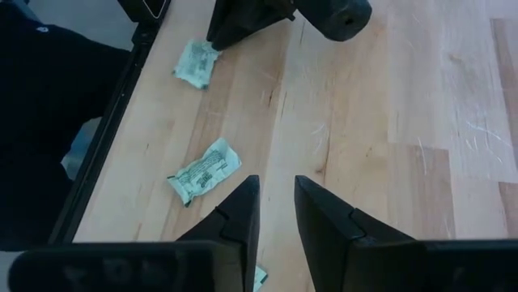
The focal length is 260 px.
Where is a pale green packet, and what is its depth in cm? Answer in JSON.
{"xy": [197, 178], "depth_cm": 20.3}
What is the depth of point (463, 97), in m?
0.21
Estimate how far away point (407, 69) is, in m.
0.23
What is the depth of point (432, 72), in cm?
22.2
